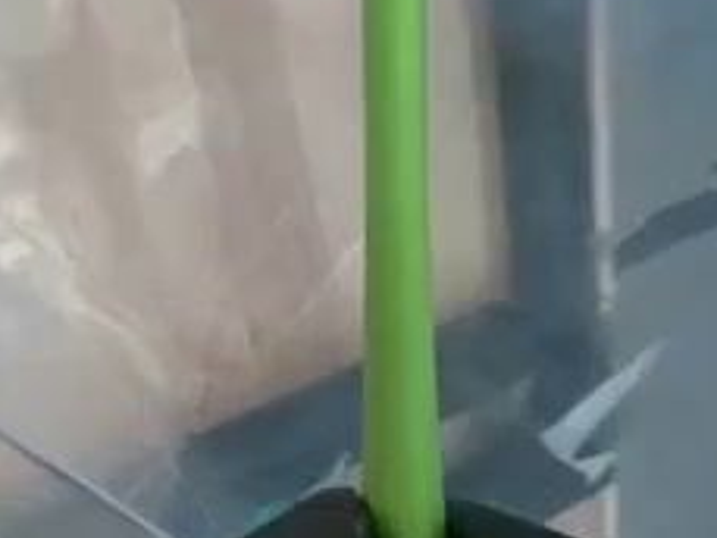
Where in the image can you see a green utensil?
(392, 173)

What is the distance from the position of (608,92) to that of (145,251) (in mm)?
167

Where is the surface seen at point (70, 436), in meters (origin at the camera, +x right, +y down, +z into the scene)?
(-0.078, 0.045, 0.268)

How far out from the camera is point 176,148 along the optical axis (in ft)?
0.87

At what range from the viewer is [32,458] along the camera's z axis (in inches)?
10.38

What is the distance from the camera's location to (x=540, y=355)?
0.36 m

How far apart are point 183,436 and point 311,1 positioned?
0.410 feet

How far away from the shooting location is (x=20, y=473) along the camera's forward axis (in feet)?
0.86

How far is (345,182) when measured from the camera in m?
0.30

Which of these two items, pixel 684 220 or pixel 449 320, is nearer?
pixel 449 320

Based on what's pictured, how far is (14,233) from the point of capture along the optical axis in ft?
0.81

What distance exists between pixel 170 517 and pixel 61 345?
67 millimetres

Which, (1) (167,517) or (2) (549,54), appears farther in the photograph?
(2) (549,54)

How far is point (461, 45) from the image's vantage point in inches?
12.00

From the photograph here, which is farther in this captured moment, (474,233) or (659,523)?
(659,523)

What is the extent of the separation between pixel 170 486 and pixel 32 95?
11.8 centimetres

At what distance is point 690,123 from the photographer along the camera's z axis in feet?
1.22

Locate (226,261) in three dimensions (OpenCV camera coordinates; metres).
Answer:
(-0.037, -0.002, 0.281)
